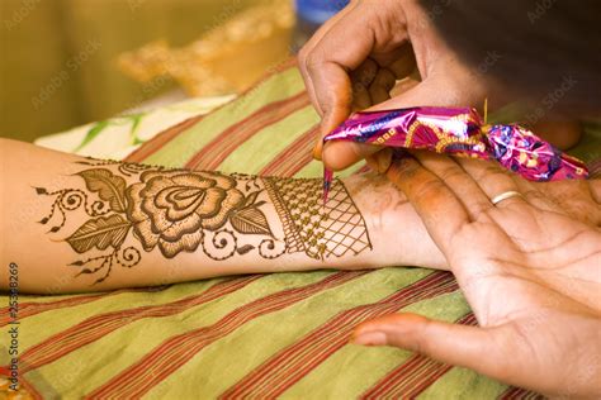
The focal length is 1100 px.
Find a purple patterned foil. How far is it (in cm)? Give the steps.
Position in the image: (458, 139)
Edge pixels: (341, 124), (582, 162)
Span in pixels = √((582 − 341)² + (162 − 124)²) = 244 px
Actual span ≈ 13.5 cm
Depth = focal length × actual span ÷ span in pixels = 1100 × 13.5 ÷ 244 = 60.9 cm
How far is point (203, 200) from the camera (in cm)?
68.4
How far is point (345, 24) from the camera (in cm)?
70.3
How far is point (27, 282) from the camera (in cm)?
66.5
